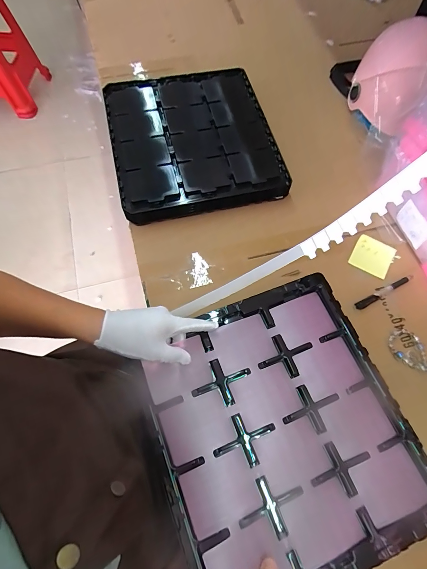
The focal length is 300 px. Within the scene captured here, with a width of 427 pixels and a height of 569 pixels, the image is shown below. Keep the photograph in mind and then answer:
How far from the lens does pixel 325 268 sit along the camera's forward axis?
0.574 meters

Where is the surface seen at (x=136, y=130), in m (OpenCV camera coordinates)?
(-0.164, -0.330, 0.675)

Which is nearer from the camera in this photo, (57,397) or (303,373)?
(57,397)

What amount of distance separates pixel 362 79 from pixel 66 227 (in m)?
1.401

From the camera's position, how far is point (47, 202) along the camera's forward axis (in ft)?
5.248

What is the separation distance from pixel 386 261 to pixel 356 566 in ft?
1.613

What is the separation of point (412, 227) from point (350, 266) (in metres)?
0.138

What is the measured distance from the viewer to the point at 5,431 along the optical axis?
242mm

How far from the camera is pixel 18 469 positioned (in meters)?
0.235

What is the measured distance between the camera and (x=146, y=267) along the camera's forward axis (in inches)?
23.00

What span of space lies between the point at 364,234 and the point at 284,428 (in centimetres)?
42.7

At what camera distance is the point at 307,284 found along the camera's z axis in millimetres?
488

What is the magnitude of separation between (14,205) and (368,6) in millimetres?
1678

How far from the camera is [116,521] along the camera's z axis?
0.868 ft

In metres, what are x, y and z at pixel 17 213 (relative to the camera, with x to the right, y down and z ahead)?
(-0.989, -0.352, 1.574)

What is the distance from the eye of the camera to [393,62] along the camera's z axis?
0.663 m

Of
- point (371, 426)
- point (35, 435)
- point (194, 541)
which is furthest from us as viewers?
point (371, 426)

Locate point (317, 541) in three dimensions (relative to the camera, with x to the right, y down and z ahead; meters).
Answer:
(0.127, 0.314, 0.337)

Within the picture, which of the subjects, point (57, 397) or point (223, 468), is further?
point (223, 468)

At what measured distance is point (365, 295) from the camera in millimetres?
553

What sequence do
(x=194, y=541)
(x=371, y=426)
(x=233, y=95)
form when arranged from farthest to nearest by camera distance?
(x=233, y=95), (x=371, y=426), (x=194, y=541)

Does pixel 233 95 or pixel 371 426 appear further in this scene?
pixel 233 95

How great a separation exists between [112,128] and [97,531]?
28.37 inches
